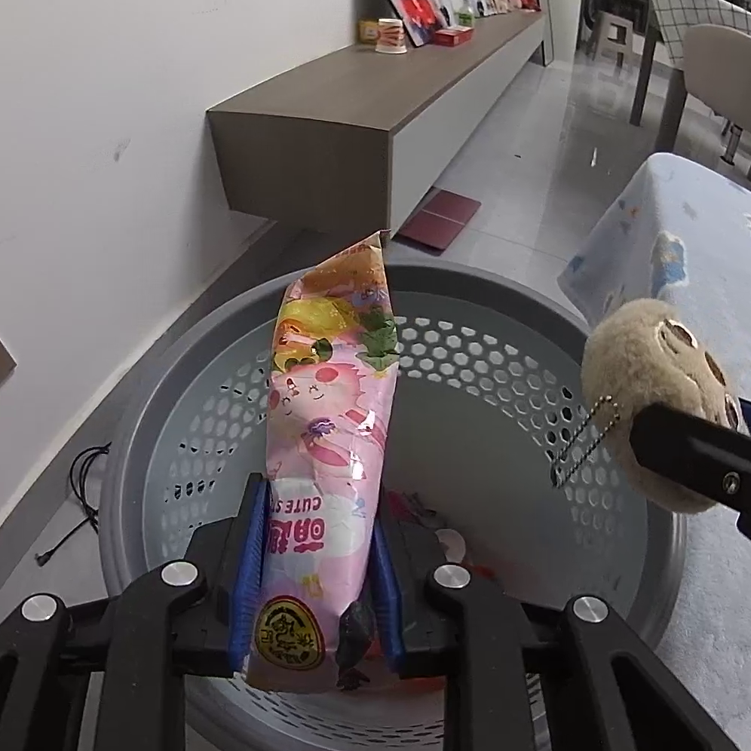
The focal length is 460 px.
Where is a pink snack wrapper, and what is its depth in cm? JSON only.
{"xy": [335, 331], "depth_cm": 13.2}
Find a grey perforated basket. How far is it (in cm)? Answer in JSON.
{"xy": [491, 354], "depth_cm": 27.2}
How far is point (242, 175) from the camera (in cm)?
73.2
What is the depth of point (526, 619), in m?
0.07
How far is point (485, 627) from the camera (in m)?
0.06
